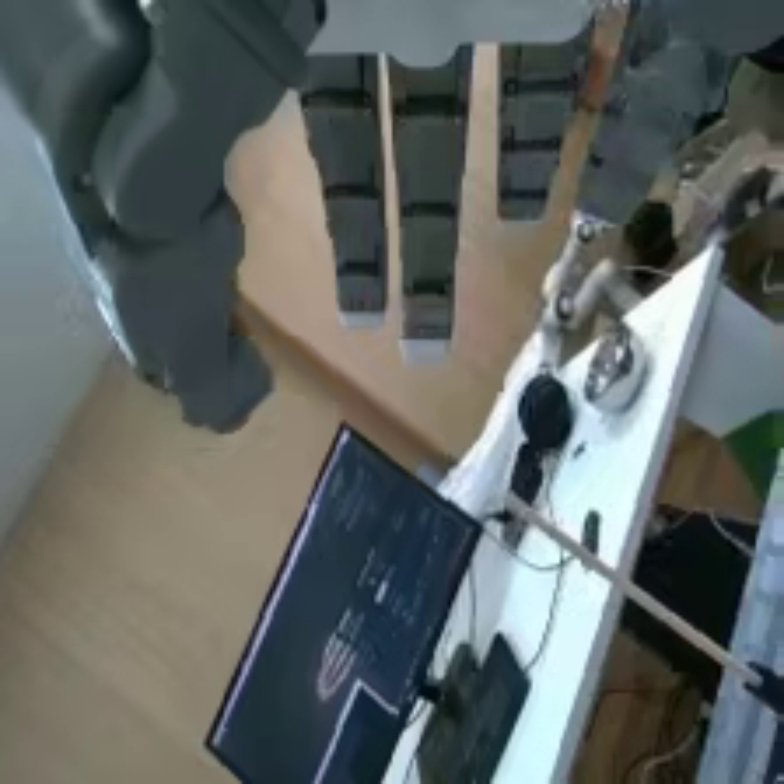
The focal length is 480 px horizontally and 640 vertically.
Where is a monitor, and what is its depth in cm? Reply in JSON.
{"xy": [334, 666], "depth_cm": 91.0}
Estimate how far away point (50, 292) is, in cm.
205.9
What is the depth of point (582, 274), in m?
2.794
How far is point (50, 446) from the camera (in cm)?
245.6
